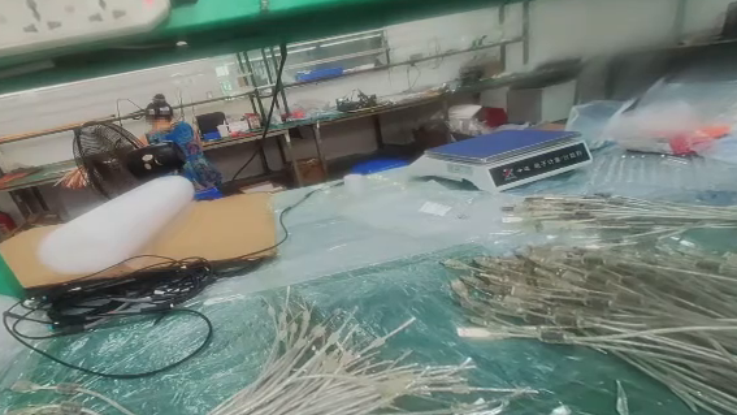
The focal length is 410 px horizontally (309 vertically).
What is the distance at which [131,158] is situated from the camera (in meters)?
1.225

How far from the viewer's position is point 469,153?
1051mm

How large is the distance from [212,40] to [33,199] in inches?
164.76

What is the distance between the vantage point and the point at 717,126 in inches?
47.17

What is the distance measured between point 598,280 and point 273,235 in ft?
1.754

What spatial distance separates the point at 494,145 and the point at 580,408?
77.7 cm

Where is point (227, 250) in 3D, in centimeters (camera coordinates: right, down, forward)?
(-28.0, 11.5, 76.2)

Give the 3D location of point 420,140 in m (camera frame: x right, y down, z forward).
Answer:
(0.389, -0.788, 3.954)

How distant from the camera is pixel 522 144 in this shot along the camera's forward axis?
3.564ft

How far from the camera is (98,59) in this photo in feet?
1.632

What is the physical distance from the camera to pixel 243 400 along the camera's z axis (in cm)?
38.8

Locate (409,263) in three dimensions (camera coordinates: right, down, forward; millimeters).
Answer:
(56, 124, 722)

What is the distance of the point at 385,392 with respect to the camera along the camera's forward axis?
412 millimetres

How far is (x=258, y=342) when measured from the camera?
50.6cm

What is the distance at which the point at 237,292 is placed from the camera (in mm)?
636
